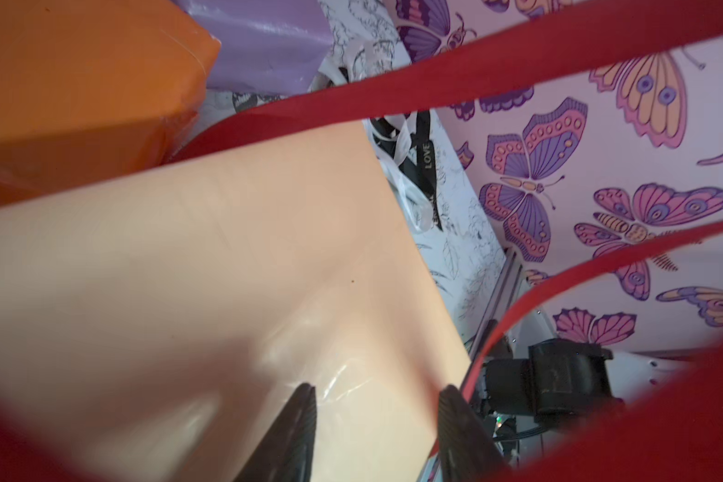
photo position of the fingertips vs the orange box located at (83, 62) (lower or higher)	Lower.
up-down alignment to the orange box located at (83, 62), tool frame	Up 8.7 cm.
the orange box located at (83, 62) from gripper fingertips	19.2 cm.
